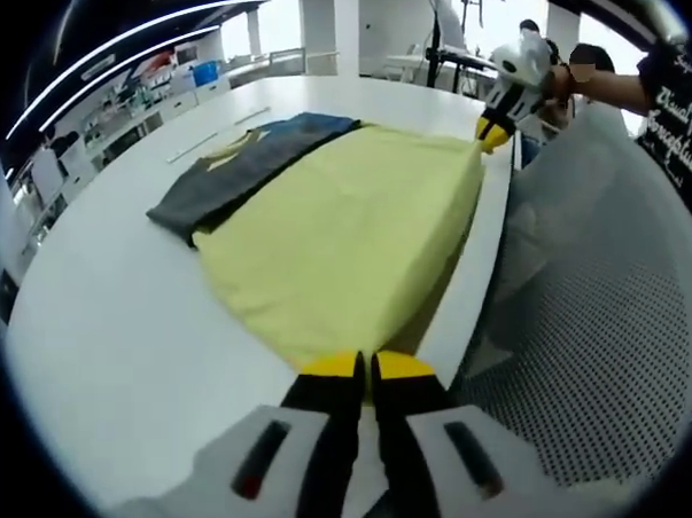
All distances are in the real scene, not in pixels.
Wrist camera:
The distance from point [422, 314] to point [480, 361] is 2.3 inches.
Out of point [480, 361] and point [327, 53], closest to the camera is point [480, 361].
Going straight from point [503, 99] to point [453, 257] covers 10.4 inches.
The camera sees point [422, 314] at a depth of 6.7 inches.
Measured from the camera, the closer of point [169, 289] and point [503, 99] is point [169, 289].
From the look of it, point [453, 251] is 8.1 inches from the camera.
The range from the camera to point [453, 257] is 8.0 inches.
In the real scene, point [327, 53] and point [453, 251] are separated by 158.7 inches, point to point.
